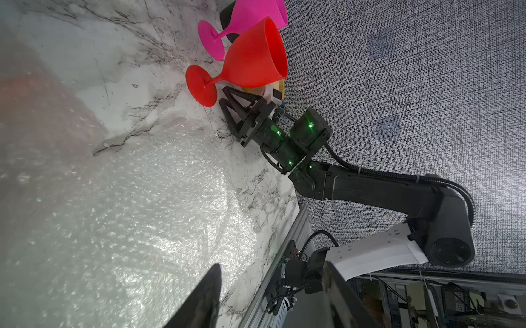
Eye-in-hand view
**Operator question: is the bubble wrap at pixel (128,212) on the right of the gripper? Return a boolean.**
False

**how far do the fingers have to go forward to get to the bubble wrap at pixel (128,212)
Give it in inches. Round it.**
4

